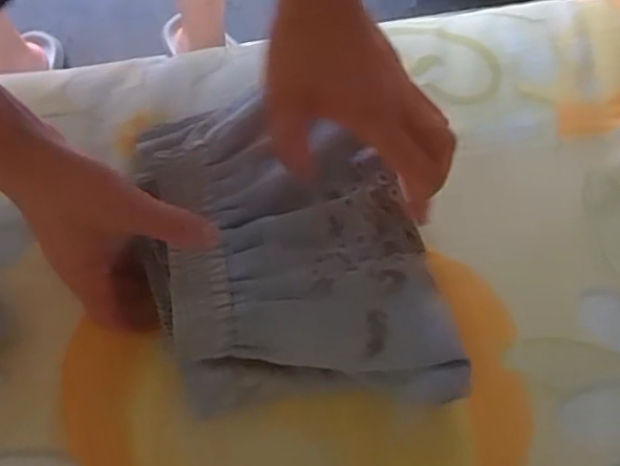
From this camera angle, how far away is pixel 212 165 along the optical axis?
44.4 centimetres

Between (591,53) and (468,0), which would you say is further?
(468,0)

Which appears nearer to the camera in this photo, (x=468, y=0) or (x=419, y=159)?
(x=419, y=159)

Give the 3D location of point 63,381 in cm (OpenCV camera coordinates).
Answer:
(-17.7, 10.5, 44.8)

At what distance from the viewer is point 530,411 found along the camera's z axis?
464 mm

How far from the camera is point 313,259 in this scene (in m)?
0.431

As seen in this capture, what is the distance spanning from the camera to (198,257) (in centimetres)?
42.2

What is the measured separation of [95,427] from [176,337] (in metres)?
0.101

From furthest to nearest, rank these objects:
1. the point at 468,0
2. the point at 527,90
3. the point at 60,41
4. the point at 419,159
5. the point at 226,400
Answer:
1. the point at 468,0
2. the point at 60,41
3. the point at 527,90
4. the point at 226,400
5. the point at 419,159

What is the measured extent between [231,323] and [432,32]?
31.0 centimetres

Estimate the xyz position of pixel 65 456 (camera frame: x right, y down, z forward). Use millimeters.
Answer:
(-168, 152, 434)

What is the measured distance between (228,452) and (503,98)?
13.45 inches

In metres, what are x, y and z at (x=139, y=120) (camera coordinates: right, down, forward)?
(-0.140, -0.092, 0.501)

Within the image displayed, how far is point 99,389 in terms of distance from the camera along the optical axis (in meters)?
0.451

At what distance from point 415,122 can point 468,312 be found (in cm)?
15.9

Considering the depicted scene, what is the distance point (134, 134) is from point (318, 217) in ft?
0.559

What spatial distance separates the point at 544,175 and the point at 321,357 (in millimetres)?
229

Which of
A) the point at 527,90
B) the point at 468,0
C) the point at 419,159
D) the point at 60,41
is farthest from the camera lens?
the point at 468,0

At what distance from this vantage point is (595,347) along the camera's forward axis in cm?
47.9

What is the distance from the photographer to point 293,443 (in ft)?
1.462

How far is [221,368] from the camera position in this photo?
42.1 cm

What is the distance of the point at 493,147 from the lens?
19.79 inches

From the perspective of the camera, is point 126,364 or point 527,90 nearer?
point 126,364
